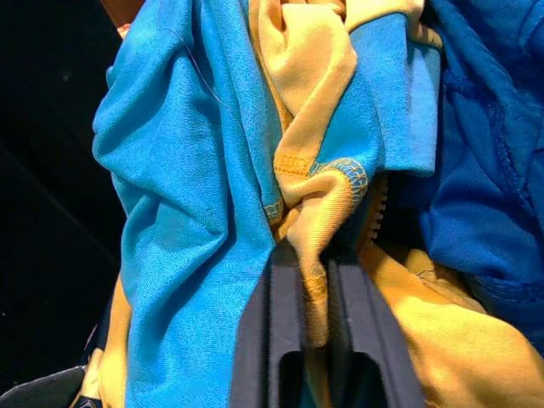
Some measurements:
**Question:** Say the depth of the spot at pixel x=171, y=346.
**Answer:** Around 11.2 cm.

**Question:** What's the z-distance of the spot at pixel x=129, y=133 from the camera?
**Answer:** The camera is 14.2 cm from the spot at pixel x=129, y=133.

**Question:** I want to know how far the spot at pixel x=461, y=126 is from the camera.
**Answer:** It's 11.2 cm away.

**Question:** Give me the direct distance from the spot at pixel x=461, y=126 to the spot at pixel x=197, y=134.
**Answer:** Best guess: 8.8 cm.

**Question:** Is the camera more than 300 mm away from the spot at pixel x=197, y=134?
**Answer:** Nope

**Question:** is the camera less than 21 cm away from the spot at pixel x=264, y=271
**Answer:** Yep

